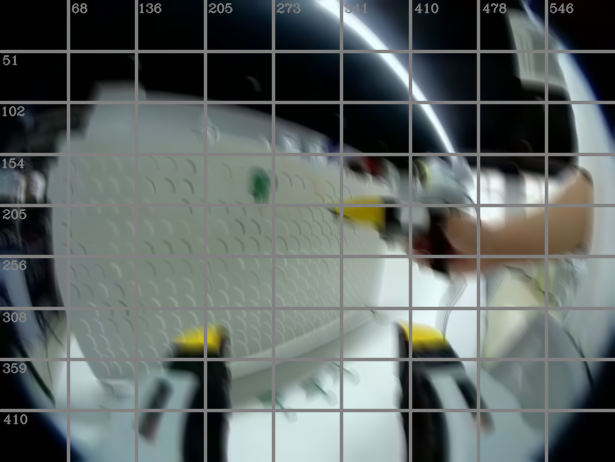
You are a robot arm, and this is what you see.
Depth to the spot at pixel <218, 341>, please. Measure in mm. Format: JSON {"result_mm": 86}
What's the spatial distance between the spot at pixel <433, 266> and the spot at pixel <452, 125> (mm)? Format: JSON {"result_mm": 3934}
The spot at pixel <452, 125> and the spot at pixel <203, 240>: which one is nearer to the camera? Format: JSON {"result": "spot at pixel <203, 240>"}
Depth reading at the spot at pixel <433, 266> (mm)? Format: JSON {"result_mm": 249}
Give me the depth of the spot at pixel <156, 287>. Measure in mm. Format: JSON {"result_mm": 200}
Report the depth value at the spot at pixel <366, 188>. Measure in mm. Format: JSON {"result_mm": 472}
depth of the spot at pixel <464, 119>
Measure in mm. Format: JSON {"result_mm": 2312}
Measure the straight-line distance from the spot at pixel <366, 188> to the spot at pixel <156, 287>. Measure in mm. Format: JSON {"result_mm": 468}
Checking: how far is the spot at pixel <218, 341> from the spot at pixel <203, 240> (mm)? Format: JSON {"result_mm": 188}
